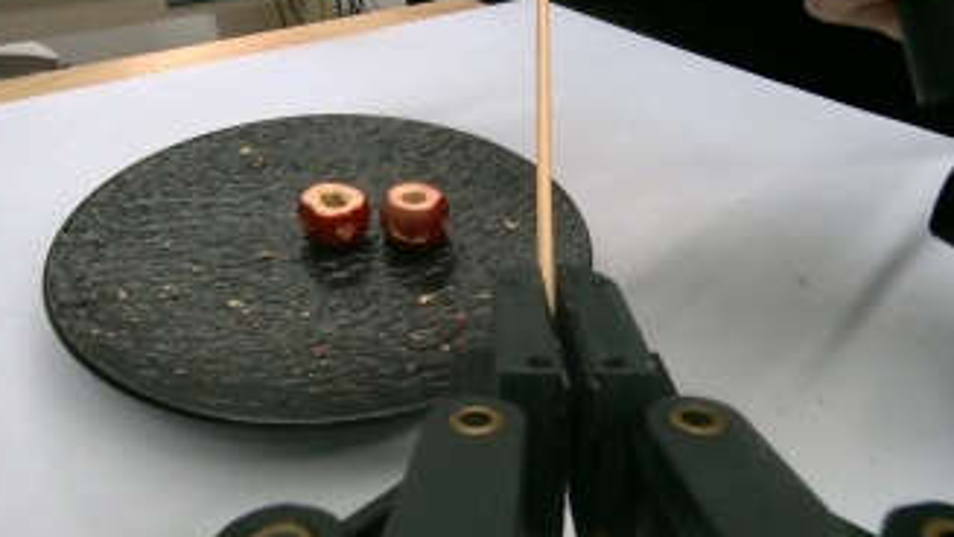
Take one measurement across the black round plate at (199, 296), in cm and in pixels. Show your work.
Real size ≈ 16.4 cm
Opposite edges: (45, 269), (494, 269)
Apparent size = 494 − 45 = 449 px
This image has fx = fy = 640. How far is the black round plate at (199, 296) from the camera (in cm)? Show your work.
Distance from the camera = focal length × real size ÷ apparent size = 640 × 16.4 ÷ 449 = 23.4 cm
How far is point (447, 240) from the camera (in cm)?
27.9
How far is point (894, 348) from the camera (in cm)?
26.0
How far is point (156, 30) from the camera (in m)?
1.42
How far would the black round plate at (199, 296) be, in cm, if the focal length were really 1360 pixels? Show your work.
Distance from the camera = focal length × real size ÷ apparent size = 1360 × 16.4 ÷ 449 = 49.7 cm
